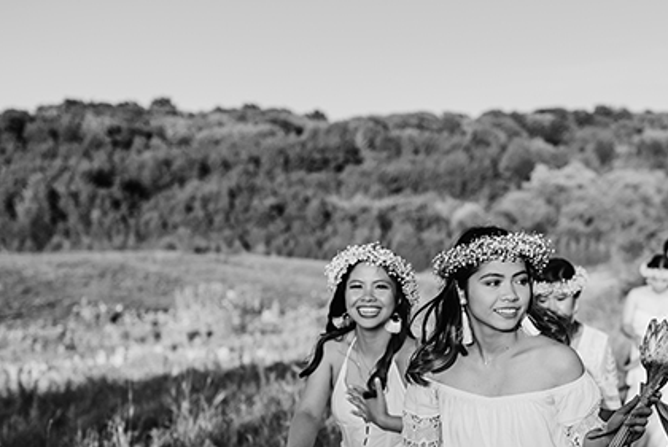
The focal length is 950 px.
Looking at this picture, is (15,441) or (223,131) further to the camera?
(223,131)

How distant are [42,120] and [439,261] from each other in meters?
27.0

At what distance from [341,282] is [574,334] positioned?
2033mm

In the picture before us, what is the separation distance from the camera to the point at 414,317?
3.84 meters

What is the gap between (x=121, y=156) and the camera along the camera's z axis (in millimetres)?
28470

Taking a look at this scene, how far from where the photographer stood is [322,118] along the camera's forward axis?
4457 centimetres

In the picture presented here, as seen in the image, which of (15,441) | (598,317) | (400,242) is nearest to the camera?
(15,441)

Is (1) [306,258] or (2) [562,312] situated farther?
(1) [306,258]

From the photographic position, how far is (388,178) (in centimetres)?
3775

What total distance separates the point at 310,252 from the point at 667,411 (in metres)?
22.3

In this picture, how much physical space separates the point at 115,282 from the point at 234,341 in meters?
5.57

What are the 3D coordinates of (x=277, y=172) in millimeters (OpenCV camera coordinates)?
(-1885, -1707, 33244)

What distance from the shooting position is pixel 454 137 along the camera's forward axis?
4704cm

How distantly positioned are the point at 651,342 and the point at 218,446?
4565mm

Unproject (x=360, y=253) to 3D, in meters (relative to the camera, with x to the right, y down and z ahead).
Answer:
(0.11, 0.12, 3.87)

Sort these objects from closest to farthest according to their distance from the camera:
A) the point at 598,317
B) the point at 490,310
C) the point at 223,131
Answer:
1. the point at 490,310
2. the point at 598,317
3. the point at 223,131

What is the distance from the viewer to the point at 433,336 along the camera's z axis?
10.9ft

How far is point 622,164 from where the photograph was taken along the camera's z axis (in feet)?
147

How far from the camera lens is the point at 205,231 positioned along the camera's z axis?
25.2m

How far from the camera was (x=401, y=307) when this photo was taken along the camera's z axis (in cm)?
389

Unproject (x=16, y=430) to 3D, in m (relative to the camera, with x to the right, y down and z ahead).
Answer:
(-2.33, 1.54, 7.20)

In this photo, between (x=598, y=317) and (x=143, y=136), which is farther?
(x=143, y=136)

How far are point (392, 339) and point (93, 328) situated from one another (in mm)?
11551
